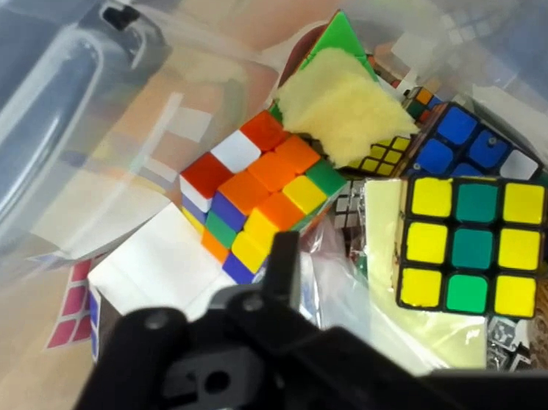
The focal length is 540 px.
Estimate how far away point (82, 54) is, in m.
0.136
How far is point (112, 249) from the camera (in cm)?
28.3
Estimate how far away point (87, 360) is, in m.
0.303
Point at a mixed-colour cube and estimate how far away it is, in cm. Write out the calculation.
Location: (469, 238)
Edges: (397, 238), (541, 251)
Apparent size = sqrt((541 - 397)^2 + (251 - 238)^2) = 145 px
Physical size: about 5.7 cm
Depth = focal length * physical size / apparent size = 540 * 5.7 / 145 = 21.2 cm
